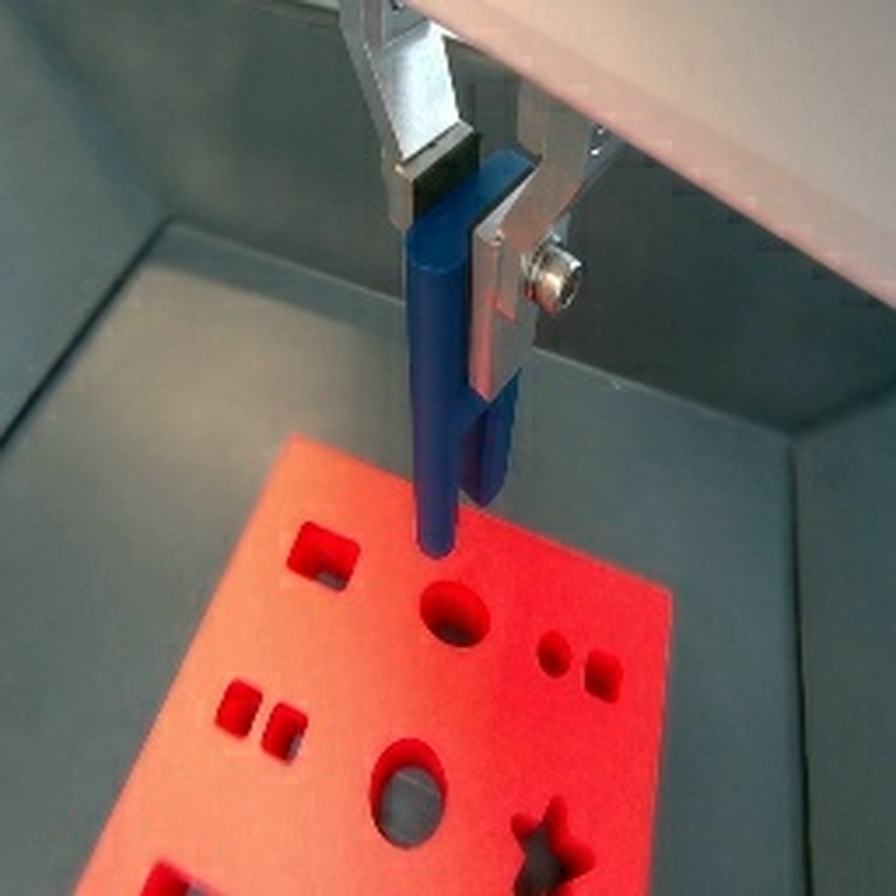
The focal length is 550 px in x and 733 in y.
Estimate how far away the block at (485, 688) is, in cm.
27.4
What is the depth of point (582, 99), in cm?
7.2
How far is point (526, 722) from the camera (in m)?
0.264
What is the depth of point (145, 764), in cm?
25.0
